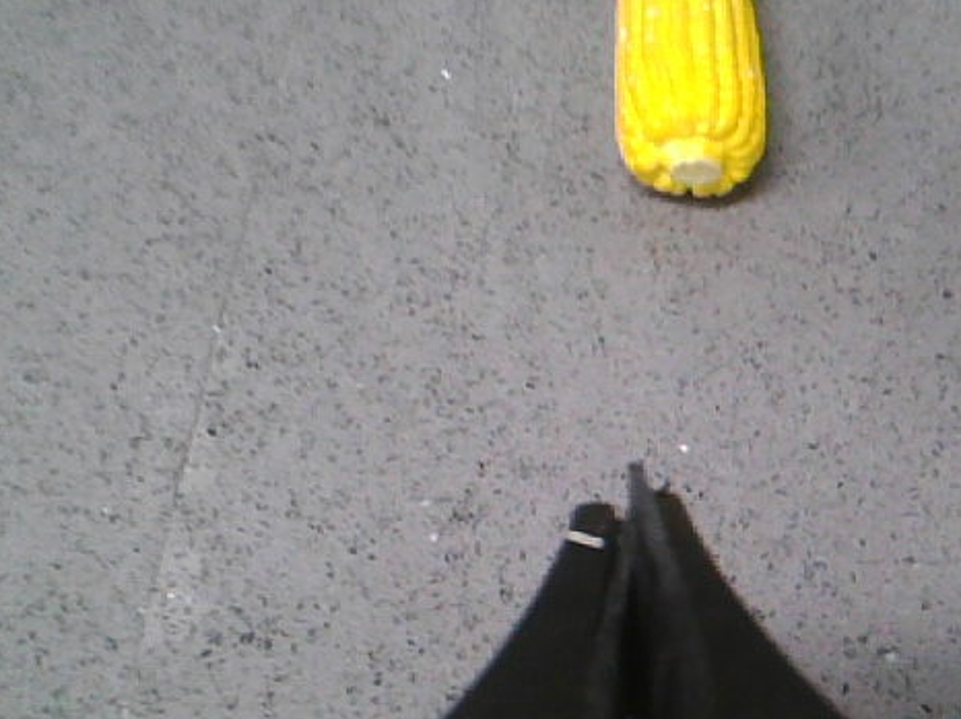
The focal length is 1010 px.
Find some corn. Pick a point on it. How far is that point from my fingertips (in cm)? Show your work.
Where the fingertips would meet: pixel (640, 578), depth: about 11.7 cm
Corn: pixel (691, 97), depth: about 32.7 cm
Ahead = object depth - fingertip depth = 32.7 - 11.7 = 21.0 cm
Right of the fingertips: about 2.2 cm
Down from the fingertips: about -9.7 cm
Distance = sqrt(ahead^2 + right^2 + down^2) = sqrt(21.0^2 + 2.2^2 + (-9.7)^2) = 23.2 cm
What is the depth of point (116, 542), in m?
0.291
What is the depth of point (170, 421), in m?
0.313
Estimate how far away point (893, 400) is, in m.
0.311
